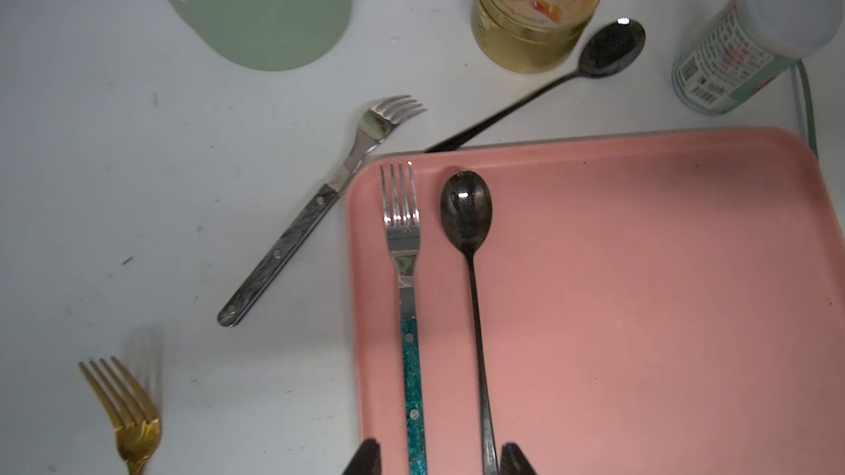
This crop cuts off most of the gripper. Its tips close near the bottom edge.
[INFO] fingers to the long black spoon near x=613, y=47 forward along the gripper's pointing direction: 25 centimetres
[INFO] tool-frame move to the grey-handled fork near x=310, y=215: left 9 centimetres, then up 2 centimetres, then forward 16 centimetres
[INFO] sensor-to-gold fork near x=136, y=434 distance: 20 centimetres
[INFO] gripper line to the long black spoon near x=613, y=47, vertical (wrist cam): up 13 centimetres
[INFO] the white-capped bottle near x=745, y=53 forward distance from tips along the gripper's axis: 20 centimetres
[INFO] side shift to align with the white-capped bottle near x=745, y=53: right 21 centimetres
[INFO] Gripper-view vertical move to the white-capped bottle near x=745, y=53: up
